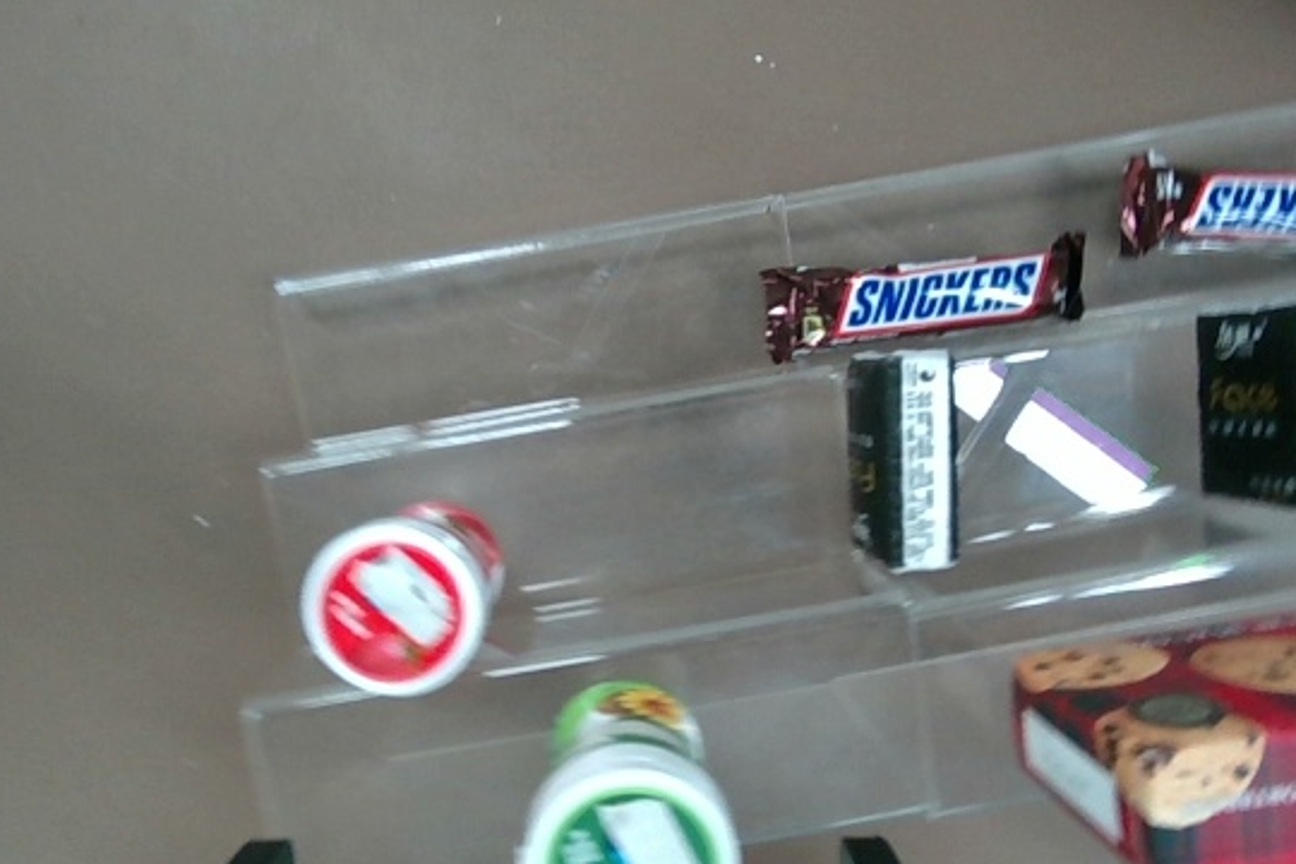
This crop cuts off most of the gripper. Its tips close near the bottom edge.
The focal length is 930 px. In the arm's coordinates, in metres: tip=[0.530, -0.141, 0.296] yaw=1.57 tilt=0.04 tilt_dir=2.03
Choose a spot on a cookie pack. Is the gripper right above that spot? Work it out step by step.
Cookie pack: at (1220, 754)
Spot straight below the gripper: (593, 568)
Error right in the image ≈ 0.164 m
Error up in the image ≈ -0.017 m
Image right, in the arm's axes = (cos(yaw), sin(yaw)) = (cos(1.57), sin(1.57)) = (0.001, 1.000)
Image up, in the arm's axes = (-sin(yaw), cos(yaw)) = (-1.000, 0.001)
Move = error right * image right + error up * image up = 0.164 * (0.001, 1.000) + (-0.017) * (-1.000, 0.001) = (0.017, 0.164) m
Goal = tip + move = (0.530, -0.141) + (0.017, 0.164) = (0.547, 0.023) m
Distance to move = sqrt(0.017^2 + 0.164^2) = 0.165 m
Lined up (within 0.02 m)? 0.165 >= 0.02, so no
